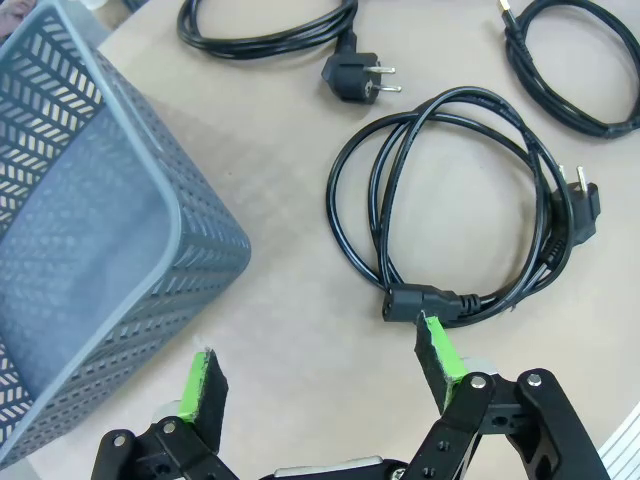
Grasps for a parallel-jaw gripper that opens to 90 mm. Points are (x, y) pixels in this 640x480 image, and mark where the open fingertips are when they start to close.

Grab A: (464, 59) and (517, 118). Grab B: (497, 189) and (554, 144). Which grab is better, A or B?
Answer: B

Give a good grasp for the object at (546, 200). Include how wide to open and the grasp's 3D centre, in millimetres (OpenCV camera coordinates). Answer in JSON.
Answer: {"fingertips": [[397, 100], [432, 150]], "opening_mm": 43, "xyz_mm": [64, -83, 236]}

